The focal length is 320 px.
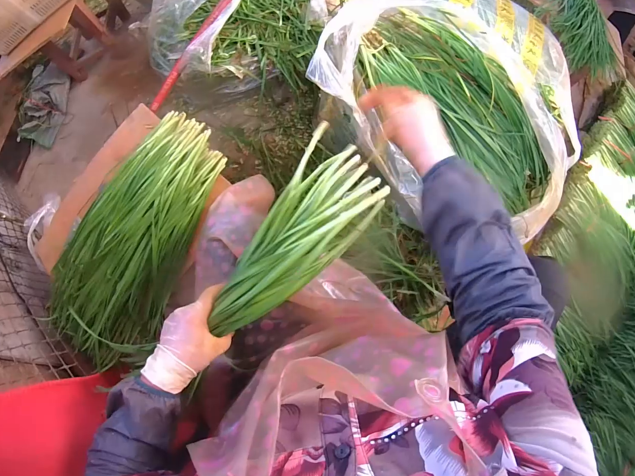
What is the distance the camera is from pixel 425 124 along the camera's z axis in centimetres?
32.6

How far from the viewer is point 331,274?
20.69 inches

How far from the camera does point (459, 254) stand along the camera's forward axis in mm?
297

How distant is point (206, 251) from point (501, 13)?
3.175ft

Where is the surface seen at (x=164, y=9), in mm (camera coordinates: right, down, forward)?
(-356, -537, 532)

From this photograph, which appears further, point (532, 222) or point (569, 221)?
point (569, 221)

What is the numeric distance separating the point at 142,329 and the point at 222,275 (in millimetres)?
265

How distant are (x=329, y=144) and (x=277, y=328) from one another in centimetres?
46.3

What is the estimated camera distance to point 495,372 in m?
0.226

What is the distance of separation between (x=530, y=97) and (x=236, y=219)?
2.175 feet

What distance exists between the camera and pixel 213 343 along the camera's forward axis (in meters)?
0.336

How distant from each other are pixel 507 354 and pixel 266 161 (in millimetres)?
747

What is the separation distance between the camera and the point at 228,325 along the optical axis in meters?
0.339

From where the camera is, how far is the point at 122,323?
1.652 ft

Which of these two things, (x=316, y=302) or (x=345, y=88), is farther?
(x=345, y=88)

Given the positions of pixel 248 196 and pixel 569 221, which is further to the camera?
pixel 569 221

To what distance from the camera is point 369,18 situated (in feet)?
1.651

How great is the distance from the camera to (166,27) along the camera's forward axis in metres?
0.541

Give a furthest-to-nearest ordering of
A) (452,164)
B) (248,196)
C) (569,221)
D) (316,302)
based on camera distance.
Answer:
(569,221) > (248,196) > (316,302) > (452,164)

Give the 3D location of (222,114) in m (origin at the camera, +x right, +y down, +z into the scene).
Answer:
(-0.287, -0.371, 0.871)

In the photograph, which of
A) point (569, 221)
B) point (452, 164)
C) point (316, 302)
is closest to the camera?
point (452, 164)

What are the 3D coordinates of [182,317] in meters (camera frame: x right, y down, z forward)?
(-0.152, 0.092, 0.327)

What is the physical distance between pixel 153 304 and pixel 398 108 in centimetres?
51.3
